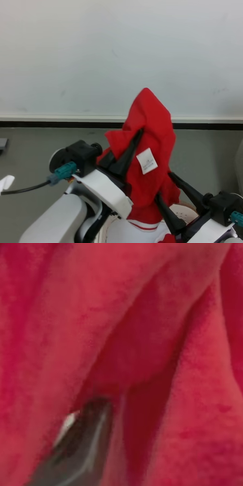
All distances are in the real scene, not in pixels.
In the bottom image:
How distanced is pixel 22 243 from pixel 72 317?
0.027m

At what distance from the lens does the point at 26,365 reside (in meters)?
0.098

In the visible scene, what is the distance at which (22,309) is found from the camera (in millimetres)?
102

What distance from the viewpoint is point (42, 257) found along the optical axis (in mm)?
101

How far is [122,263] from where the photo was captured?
0.083m

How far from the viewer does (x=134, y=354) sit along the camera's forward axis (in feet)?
0.322

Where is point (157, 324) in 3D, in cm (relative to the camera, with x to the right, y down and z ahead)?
(0.9, -0.9, 9.5)

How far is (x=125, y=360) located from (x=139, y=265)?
0.081ft

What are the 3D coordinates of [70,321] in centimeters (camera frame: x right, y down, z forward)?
(-1.0, -0.9, 8.8)

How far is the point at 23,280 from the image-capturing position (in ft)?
0.336

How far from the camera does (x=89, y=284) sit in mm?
86

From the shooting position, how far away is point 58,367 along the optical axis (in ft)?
0.295

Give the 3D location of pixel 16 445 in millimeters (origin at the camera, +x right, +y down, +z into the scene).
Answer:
(-24, 19, 98)

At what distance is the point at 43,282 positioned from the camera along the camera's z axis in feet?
0.327
